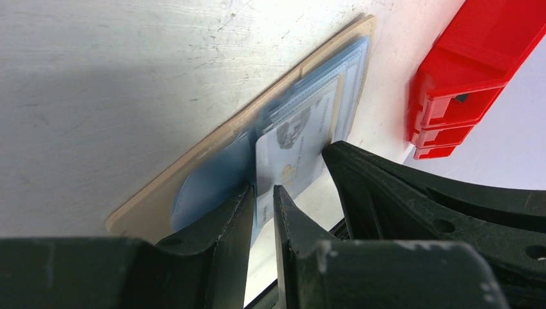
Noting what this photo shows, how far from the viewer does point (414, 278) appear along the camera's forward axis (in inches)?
1.17

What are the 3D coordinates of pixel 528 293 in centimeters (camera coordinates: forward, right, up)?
(10.5, 9.8, -5.2)

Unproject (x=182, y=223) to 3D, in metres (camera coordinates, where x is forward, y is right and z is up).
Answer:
(0.127, -0.041, -0.030)

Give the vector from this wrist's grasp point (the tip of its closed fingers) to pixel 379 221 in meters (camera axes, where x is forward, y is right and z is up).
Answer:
(0.014, 0.069, -0.021)

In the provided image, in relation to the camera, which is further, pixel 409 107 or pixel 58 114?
pixel 409 107

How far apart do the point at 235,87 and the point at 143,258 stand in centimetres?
8.3

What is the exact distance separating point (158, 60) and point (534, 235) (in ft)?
0.514

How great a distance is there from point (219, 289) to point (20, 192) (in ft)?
0.184

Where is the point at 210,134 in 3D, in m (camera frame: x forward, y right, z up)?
(0.112, -0.024, 0.009)

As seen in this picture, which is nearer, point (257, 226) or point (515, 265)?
point (515, 265)

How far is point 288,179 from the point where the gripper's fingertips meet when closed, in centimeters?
2.8

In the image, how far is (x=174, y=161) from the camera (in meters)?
0.105

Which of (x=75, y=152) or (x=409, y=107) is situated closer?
(x=75, y=152)

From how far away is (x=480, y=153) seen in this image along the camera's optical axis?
656mm

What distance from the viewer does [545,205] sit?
12.4 centimetres

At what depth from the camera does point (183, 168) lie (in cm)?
10.9

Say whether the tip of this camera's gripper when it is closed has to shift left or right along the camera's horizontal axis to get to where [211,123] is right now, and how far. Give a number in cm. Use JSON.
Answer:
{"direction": "left", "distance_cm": 1.8}

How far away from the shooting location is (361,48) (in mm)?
148

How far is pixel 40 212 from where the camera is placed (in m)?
0.076

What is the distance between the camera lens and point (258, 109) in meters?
0.122

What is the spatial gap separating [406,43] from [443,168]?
605 millimetres

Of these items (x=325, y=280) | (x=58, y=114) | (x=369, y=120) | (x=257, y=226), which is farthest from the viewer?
(x=369, y=120)

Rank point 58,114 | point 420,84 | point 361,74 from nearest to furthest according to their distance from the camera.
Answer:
point 58,114
point 361,74
point 420,84

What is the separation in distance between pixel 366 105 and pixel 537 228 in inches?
5.71

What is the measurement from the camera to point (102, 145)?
0.079 m

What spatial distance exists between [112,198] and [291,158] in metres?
0.094

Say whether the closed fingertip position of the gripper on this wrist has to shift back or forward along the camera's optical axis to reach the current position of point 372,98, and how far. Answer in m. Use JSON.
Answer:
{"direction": "forward", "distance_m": 0.093}
